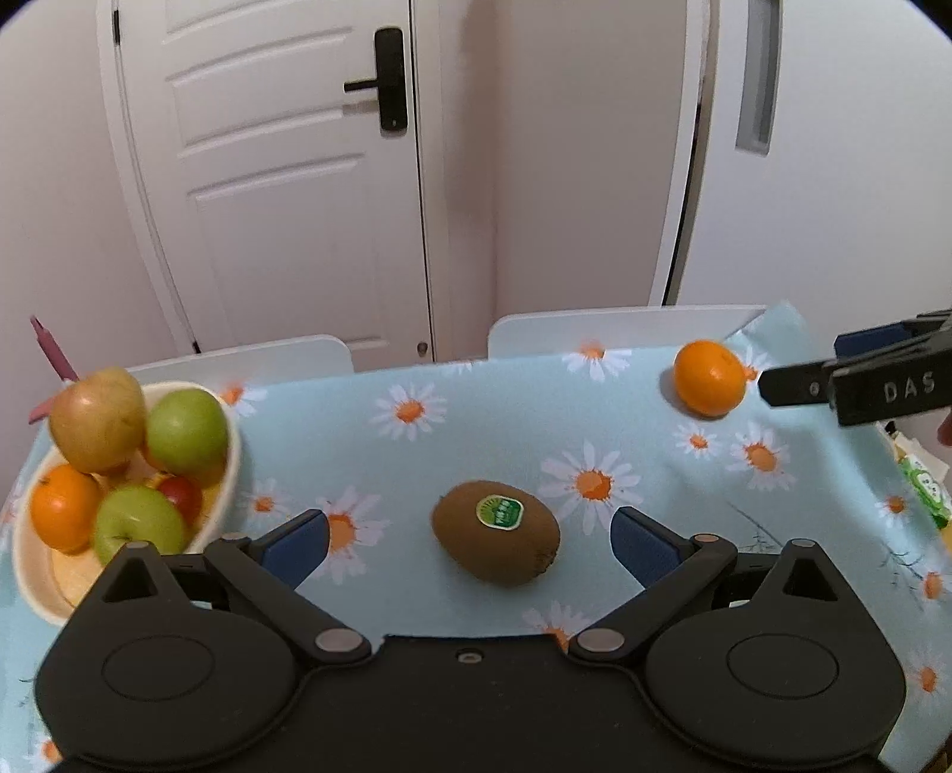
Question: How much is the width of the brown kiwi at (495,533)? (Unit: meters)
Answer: 0.06 m

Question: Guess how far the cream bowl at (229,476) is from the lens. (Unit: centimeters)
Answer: 22 cm

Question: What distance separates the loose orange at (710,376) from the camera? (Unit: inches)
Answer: 11 in

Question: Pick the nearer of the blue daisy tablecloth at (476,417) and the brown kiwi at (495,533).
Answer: The brown kiwi

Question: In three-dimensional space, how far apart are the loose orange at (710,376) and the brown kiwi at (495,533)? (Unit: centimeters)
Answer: 19 cm

